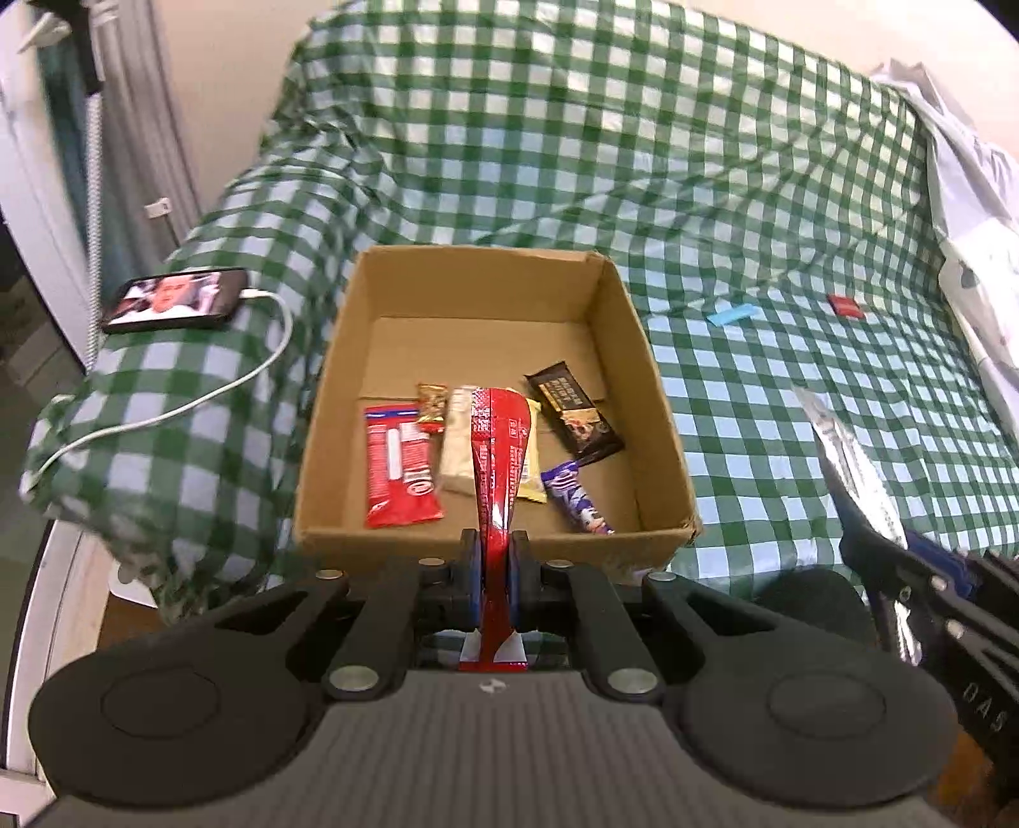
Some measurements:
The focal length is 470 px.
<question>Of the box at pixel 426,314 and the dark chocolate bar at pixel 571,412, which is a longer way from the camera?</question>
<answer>box</answer>
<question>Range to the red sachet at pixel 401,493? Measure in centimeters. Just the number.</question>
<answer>39.3</answer>
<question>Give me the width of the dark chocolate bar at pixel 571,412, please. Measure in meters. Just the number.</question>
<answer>0.046</answer>
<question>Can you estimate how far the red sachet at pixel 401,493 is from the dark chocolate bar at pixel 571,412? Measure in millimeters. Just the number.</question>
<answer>178</answer>
